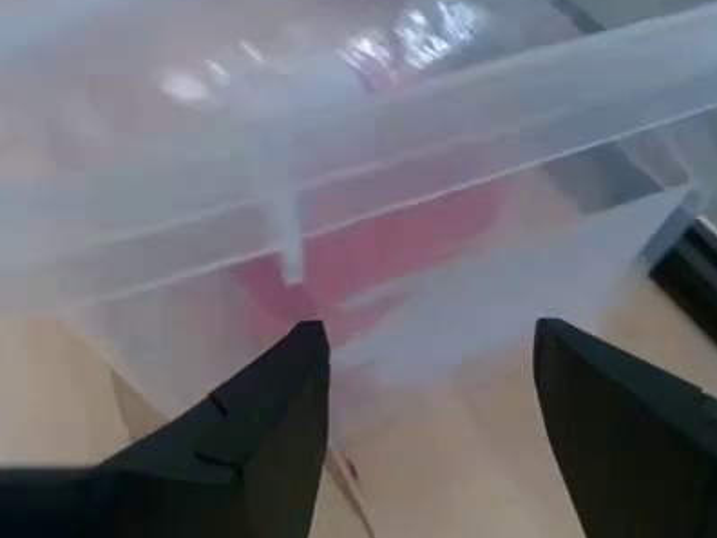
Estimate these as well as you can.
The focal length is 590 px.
Question: How much larger is the depth of the point at (401, 506) than that of the point at (274, 442)? Answer in cm.
Answer: 11.9 cm

Question: What's the depth of the point at (495, 453) in this frame? Answer in cm.
Answer: 19.7 cm

Question: The point at (328, 513) or the point at (636, 339): which one is nearer the camera?
Answer: The point at (328, 513)

Question: How far is the point at (426, 428) from where the picture was taken? Answer in cm.
Answer: 20.3 cm

Question: Estimate how far from the lens the point at (453, 401) is. Answer in cm.
Answer: 20.8 cm

